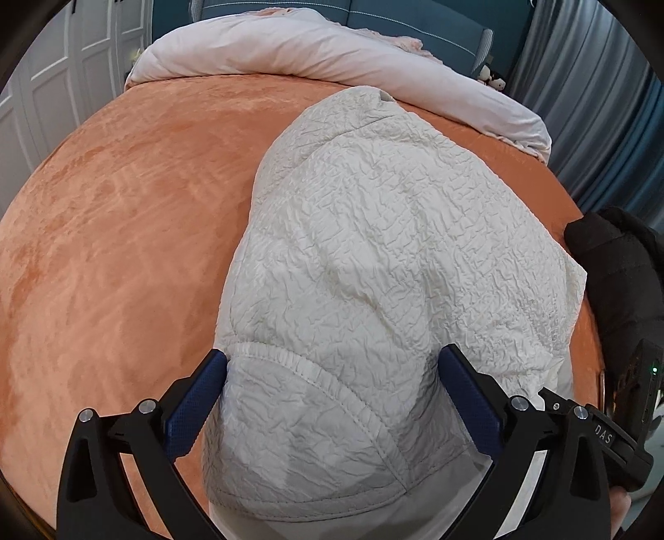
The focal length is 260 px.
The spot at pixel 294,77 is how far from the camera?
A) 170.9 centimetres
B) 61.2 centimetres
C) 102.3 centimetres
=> B) 61.2 centimetres
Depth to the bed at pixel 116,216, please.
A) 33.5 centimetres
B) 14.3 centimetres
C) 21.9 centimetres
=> C) 21.9 centimetres
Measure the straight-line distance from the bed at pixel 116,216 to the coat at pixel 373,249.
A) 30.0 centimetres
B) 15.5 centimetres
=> A) 30.0 centimetres
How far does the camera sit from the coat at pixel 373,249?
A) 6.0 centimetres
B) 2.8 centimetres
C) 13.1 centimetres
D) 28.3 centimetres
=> C) 13.1 centimetres
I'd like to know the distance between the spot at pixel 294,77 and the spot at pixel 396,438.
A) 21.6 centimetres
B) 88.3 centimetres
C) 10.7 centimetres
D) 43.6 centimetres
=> B) 88.3 centimetres
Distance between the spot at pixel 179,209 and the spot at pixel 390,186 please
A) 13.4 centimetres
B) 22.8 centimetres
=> B) 22.8 centimetres
